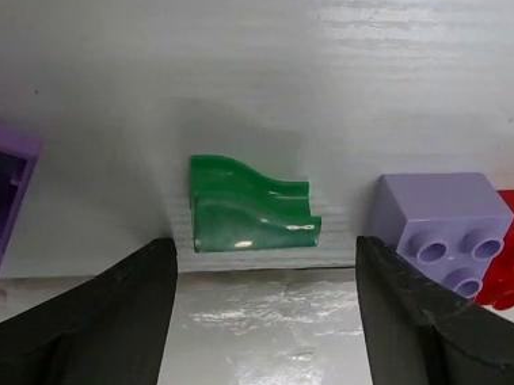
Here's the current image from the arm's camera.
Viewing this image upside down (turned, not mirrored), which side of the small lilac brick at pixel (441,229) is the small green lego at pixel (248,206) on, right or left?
right
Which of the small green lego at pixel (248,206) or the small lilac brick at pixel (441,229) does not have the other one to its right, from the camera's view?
the small lilac brick
